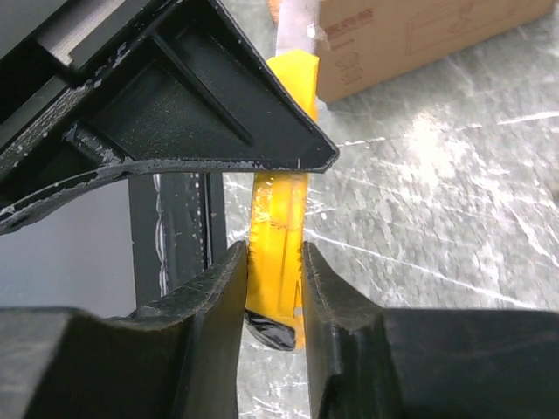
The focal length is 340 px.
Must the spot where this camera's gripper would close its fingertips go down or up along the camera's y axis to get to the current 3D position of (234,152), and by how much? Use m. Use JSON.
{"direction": "up", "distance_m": 0.039}

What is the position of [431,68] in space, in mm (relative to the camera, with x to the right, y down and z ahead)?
(165, -158, 388)

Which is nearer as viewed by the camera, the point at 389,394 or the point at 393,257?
the point at 389,394

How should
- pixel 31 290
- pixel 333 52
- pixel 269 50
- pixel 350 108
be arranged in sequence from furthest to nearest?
1. pixel 31 290
2. pixel 269 50
3. pixel 350 108
4. pixel 333 52

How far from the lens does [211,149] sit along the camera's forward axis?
0.408 feet

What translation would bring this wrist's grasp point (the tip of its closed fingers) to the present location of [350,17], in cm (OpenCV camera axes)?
(5.5, -16.6, 11.4)

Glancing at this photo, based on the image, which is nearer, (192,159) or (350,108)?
(192,159)

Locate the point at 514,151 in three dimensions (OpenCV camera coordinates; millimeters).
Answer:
(242, -59, 359)

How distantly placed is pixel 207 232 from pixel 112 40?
1.275ft

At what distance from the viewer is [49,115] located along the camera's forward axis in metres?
0.095

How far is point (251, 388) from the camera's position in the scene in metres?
0.440

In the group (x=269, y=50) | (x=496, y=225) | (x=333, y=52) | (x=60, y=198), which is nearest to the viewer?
(x=60, y=198)

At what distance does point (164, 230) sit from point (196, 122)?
1.293ft

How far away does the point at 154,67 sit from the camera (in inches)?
4.47

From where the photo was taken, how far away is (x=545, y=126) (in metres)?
0.352

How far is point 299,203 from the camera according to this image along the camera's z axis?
143 mm

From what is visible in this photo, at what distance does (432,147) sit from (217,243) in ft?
0.965

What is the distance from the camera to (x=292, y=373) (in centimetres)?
42.3

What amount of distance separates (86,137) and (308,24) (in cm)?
10.2

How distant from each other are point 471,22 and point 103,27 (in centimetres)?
34.5

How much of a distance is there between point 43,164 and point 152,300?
0.426 metres

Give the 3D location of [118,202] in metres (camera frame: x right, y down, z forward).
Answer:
(-0.251, -0.007, 0.512)

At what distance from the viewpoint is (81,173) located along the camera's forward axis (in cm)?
10.7

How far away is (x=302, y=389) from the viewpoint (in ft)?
1.372

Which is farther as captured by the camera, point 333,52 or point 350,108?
point 350,108

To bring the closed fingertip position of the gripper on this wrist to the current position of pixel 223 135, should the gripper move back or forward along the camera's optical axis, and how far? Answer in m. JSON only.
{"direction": "back", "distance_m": 0.024}

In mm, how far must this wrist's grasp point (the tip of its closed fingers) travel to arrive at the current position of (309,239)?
277
